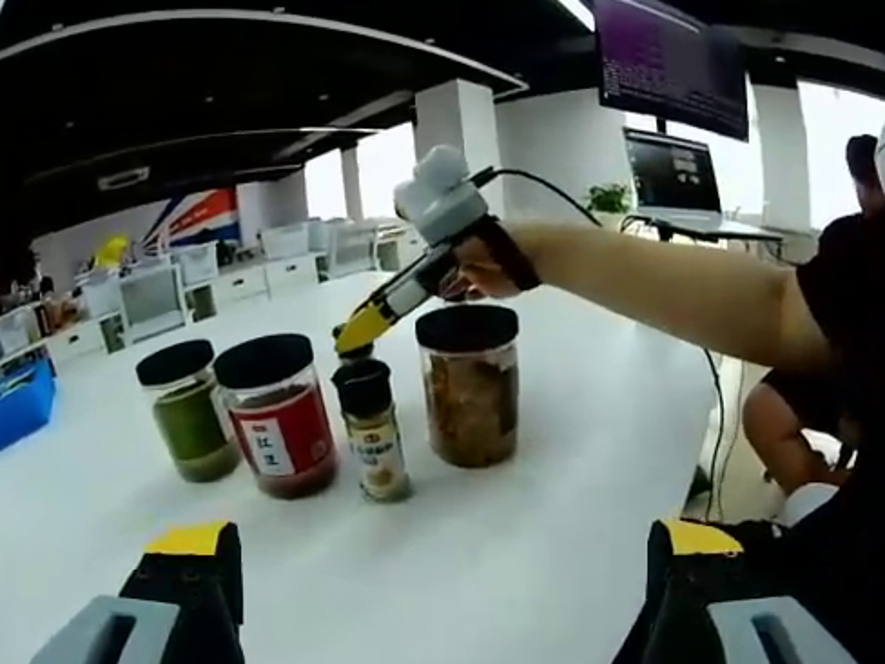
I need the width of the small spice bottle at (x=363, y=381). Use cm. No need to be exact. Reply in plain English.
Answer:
The small spice bottle at (x=363, y=381) is approximately 4 cm in width.
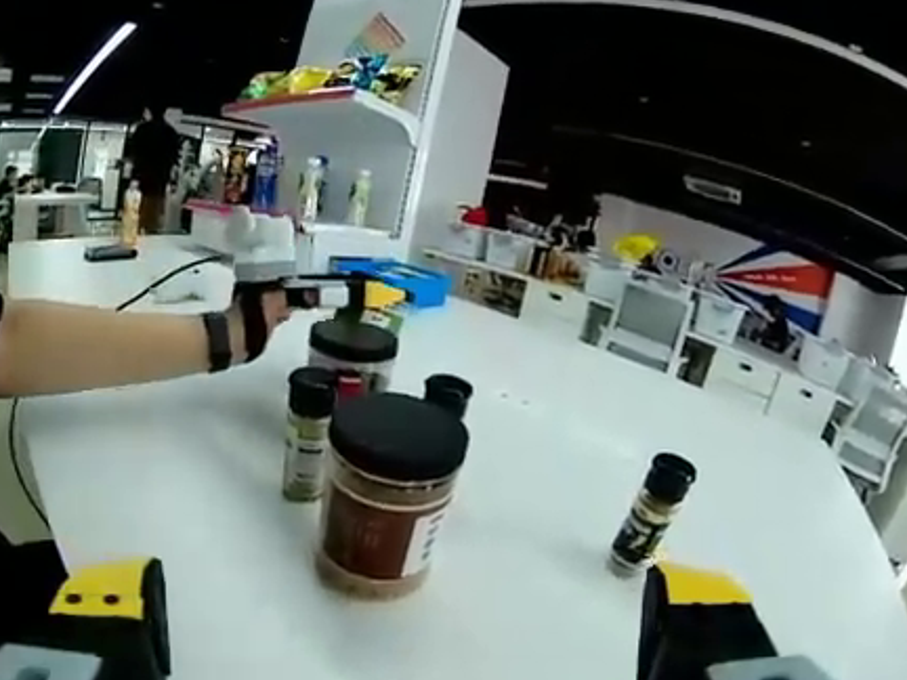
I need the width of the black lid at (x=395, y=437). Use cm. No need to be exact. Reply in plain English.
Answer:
The black lid at (x=395, y=437) is approximately 8 cm in width.
